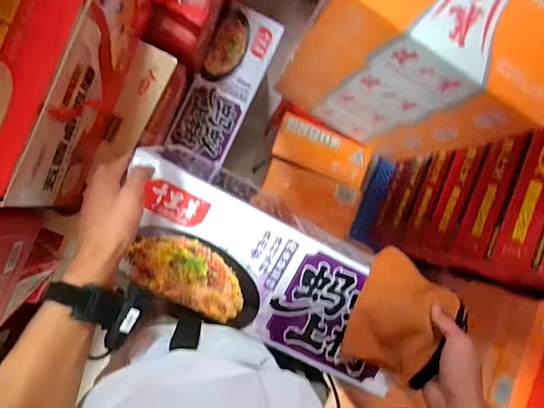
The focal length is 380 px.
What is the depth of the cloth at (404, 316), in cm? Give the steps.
Opposite edges: (398, 249), (349, 360)
True size ≈ 17.7 cm
Size in the image = √((398 - 349)² + (360 - 249)²) = 121 px
Depth = focal length · true size / size in the image = 380 · 17.7 / 121 = 55.6 cm
